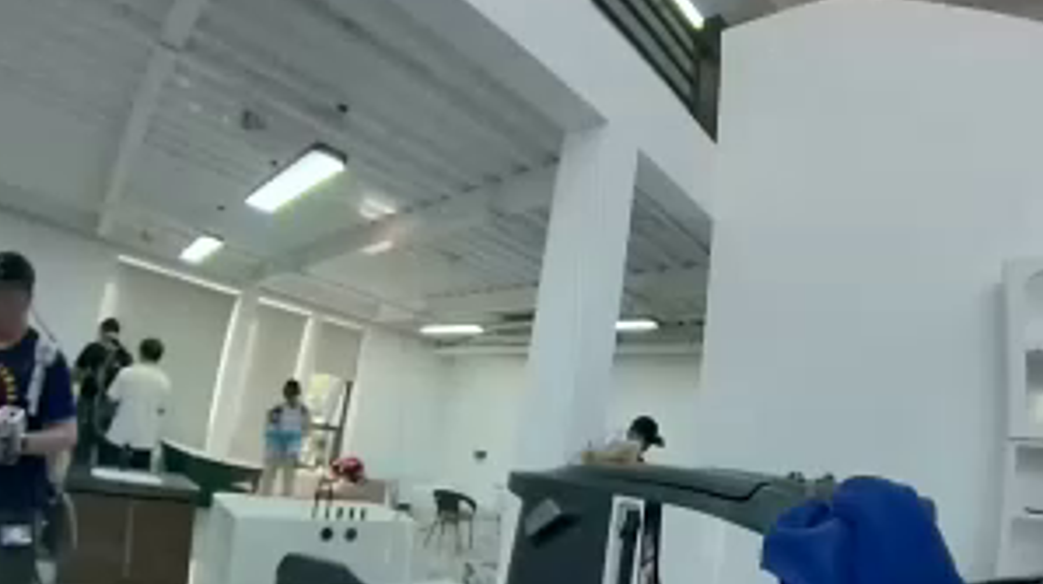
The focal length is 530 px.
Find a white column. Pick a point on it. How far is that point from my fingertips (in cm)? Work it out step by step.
Where the fingertips would meet: at (617, 577), depth ≈ 11.0 cm
White column: at (572, 323), depth ≈ 186.1 cm
Ahead = object depth − fingertip depth = 186.1 − 11.0 = 175.1 cm
Right of the fingertips ≈ -4.2 cm
Down from the fingertips ≈ -9.6 cm
Distance = √(ahead² + right² + down²) = √(175.1² + (-4.2)² + (-9.6)²) = 175.4 cm
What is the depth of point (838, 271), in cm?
227.3
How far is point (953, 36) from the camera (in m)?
2.133
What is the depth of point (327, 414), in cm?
537.2
